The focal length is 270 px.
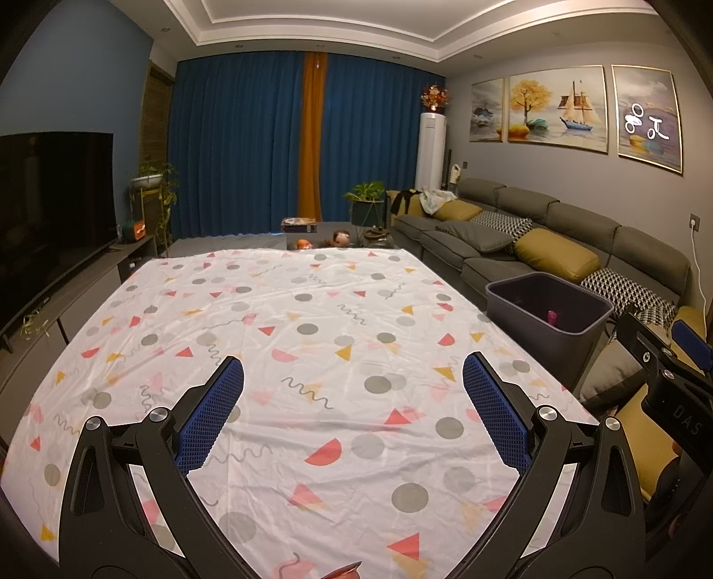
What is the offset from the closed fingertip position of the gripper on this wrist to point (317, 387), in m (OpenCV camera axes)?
(-0.041, 0.084, 0.163)

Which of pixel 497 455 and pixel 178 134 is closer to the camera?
pixel 497 455

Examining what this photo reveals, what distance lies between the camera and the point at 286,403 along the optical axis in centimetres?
26.6

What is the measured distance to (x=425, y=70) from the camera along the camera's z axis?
9.104 ft

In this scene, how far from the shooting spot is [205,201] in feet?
9.316

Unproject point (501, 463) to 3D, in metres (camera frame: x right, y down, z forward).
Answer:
(0.146, 0.178, 0.195)

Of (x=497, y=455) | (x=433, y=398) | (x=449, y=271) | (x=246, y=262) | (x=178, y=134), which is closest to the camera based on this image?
(x=497, y=455)

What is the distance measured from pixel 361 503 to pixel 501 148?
3070 mm

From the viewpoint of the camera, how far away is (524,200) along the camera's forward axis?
75.82 inches

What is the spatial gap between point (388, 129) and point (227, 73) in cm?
219.8

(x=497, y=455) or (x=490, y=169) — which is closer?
(x=497, y=455)

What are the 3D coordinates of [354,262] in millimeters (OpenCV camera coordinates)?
(1, -50, 666)

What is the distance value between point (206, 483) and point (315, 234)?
1757mm

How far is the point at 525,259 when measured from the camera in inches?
64.82

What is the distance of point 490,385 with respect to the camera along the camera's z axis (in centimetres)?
8.3

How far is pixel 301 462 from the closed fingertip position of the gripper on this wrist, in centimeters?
15.2

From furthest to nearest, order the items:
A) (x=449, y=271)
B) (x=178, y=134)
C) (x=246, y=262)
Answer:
1. (x=178, y=134)
2. (x=449, y=271)
3. (x=246, y=262)

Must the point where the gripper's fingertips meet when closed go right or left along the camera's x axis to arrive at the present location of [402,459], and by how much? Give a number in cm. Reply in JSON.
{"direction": "right", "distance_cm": 4.5}

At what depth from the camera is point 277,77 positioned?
2473 mm

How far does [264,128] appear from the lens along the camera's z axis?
2703mm

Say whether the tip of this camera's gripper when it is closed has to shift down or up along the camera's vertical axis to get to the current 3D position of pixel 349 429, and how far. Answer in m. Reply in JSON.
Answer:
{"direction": "down", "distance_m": 0.111}

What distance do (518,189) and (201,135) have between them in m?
3.481

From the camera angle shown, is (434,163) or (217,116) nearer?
(217,116)

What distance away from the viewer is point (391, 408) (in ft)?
0.891

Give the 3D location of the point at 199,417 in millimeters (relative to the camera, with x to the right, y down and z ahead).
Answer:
(-47, 41, 66)

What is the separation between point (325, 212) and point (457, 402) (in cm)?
322.9

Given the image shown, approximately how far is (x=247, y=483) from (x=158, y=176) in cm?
242.5
